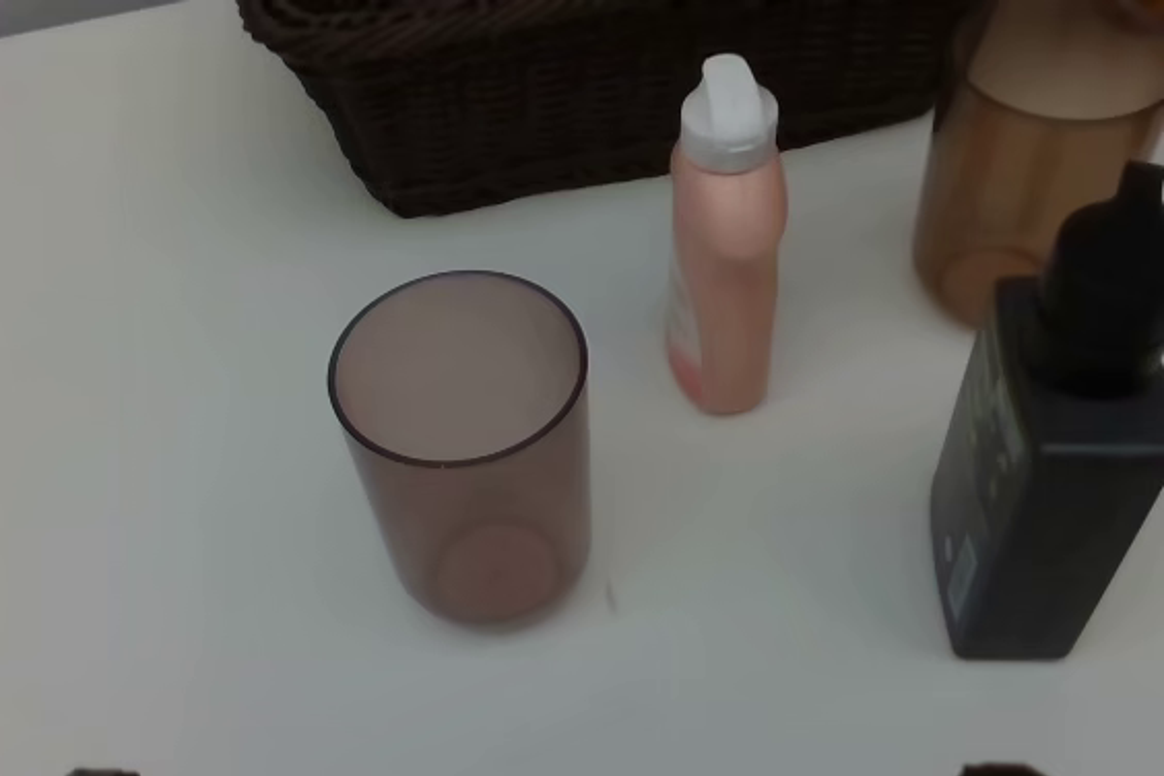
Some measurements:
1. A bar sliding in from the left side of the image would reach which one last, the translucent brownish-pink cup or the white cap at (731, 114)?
The white cap
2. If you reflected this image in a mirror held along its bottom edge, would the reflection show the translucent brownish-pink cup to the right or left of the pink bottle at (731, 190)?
Left
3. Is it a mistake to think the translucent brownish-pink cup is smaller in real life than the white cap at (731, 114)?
Yes
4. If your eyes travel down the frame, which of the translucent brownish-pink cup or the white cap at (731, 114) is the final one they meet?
The translucent brownish-pink cup
